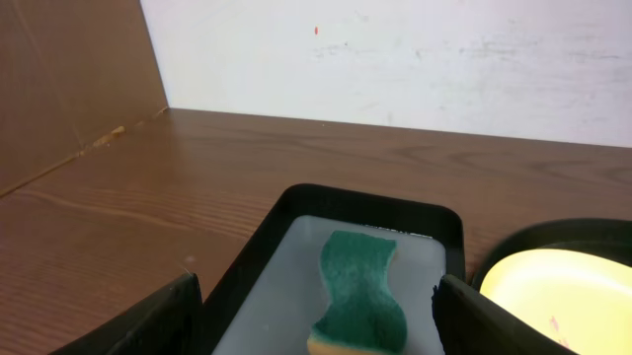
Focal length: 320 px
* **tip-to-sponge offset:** 3.1 centimetres right / 12.6 centimetres down / 8.7 centimetres forward
